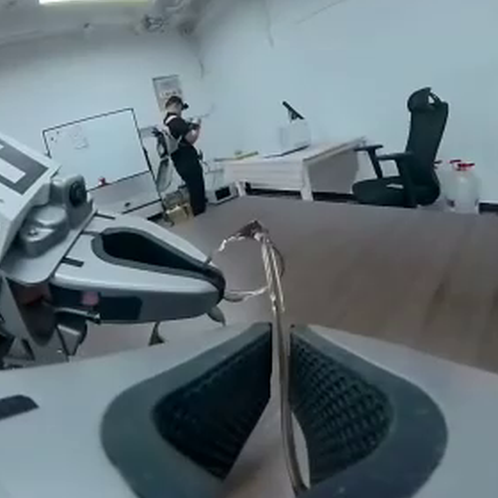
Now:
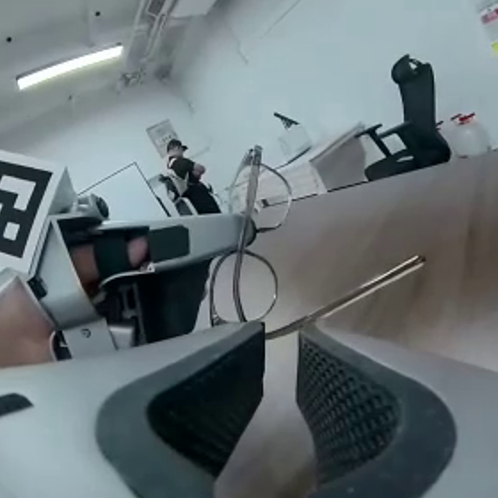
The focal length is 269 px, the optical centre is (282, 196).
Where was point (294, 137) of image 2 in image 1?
[295, 132]
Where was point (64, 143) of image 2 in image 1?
[69, 67]
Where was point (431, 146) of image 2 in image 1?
[423, 182]
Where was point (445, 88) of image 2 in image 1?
[453, 129]
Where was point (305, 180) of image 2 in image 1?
[292, 176]
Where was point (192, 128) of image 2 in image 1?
[199, 91]
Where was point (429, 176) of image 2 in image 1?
[415, 218]
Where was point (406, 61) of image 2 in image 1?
[425, 93]
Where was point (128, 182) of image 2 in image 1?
[119, 126]
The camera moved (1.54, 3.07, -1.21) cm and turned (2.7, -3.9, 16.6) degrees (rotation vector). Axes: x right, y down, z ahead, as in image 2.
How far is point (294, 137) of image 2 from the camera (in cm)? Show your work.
Same point in image 1: (295, 132)
Lens distortion: small
Without the rotation = (295, 132) rotated by (-2.7, 3.9, -16.6) degrees = (296, 141)
Parallax in y = 141 - 137 = 4 px, too small to triangulate
Depth ~ 245.5 cm
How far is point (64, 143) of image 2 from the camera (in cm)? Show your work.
Same point in image 1: (69, 67)
Lens distortion: too large to triangulate
Depth ~ 318.6 cm
